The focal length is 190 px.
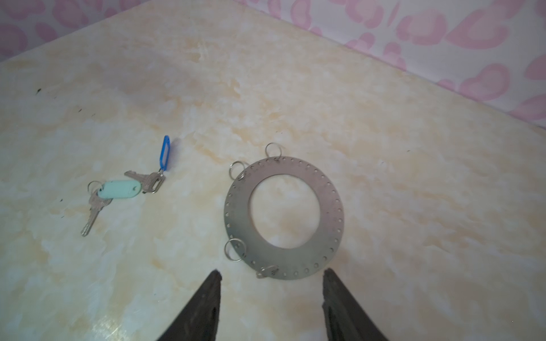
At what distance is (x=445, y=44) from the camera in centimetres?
33.2

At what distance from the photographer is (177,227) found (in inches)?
8.52

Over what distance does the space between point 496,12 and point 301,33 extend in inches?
11.96

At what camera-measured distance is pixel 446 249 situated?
210mm

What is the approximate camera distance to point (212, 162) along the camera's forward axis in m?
0.26

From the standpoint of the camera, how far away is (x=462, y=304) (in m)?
0.19

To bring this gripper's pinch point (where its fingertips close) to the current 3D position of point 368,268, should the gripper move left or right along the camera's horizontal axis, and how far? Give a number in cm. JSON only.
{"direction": "right", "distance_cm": 10.2}

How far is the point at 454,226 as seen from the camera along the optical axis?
222 mm

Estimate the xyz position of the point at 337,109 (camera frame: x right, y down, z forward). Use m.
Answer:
(0.107, -0.093, 0.309)

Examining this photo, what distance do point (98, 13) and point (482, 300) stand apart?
0.87m

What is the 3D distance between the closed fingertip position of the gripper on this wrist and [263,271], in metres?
0.11

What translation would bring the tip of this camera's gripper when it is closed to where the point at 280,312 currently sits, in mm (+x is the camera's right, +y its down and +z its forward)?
(9, 74, 85)

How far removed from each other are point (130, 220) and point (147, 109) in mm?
169

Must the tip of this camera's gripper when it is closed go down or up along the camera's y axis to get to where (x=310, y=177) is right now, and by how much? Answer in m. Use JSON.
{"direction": "up", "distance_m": 0.043}

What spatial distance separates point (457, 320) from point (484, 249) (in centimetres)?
8.5

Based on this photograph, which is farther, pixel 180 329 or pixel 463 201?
pixel 463 201

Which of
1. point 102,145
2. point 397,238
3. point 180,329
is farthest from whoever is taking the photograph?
point 102,145

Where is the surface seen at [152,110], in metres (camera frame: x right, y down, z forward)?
(-0.188, -0.090, 0.302)

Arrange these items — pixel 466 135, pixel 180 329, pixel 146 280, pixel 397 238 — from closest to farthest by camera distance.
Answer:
pixel 180 329
pixel 146 280
pixel 397 238
pixel 466 135

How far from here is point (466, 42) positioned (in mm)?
315

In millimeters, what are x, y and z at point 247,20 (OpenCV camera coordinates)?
(-55, -328, 443)

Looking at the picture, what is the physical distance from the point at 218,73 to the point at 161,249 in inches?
11.23

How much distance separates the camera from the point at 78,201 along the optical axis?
0.23 meters

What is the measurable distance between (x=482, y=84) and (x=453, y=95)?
6.0 centimetres

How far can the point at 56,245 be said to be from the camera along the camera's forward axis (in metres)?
0.20

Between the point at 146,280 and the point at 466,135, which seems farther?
the point at 466,135

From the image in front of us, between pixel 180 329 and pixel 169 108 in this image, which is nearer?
pixel 180 329
